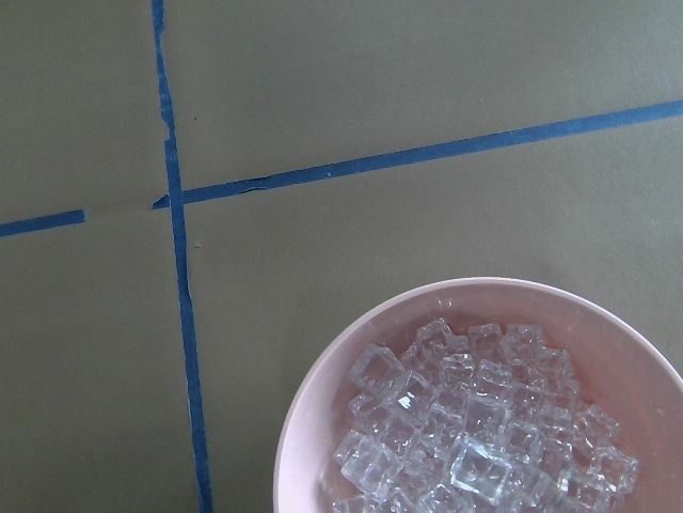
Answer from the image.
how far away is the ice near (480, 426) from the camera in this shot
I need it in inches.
11.0
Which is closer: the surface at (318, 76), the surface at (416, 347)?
surface at (416, 347)
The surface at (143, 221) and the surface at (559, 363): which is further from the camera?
surface at (143, 221)
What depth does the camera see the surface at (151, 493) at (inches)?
13.6
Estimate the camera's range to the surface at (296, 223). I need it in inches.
13.9
